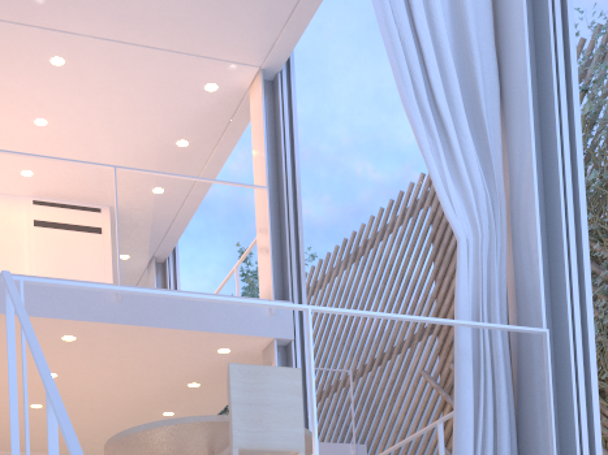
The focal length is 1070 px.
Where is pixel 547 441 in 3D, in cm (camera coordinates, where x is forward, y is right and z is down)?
(279, 63, 51)

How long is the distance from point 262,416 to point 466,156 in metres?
0.94

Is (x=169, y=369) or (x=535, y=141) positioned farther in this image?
(x=169, y=369)

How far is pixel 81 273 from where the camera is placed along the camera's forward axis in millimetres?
5969

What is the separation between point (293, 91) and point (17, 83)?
119 centimetres

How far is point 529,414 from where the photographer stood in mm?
2888

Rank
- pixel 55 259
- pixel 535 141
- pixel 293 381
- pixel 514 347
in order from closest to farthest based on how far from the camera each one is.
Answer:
pixel 293 381
pixel 514 347
pixel 535 141
pixel 55 259

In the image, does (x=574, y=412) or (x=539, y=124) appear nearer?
(x=574, y=412)

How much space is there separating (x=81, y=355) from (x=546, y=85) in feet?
7.71

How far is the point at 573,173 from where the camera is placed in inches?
124

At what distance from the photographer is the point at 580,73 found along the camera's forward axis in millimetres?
5960

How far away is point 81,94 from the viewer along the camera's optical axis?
17.4 ft

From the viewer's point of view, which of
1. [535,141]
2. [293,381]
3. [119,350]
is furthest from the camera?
[119,350]

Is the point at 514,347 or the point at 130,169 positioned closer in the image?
the point at 514,347

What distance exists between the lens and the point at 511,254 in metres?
3.11

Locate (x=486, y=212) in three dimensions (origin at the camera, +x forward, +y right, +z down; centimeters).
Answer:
(312, 48, -3)

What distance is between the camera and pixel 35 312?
4.37m

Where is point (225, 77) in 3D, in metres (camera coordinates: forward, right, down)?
(5.27, -0.34, -0.59)

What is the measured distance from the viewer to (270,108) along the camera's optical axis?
5262 millimetres

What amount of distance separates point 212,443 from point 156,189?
3175mm

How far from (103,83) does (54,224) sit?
1.05 m

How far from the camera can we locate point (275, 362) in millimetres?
4684

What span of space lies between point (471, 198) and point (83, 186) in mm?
3284
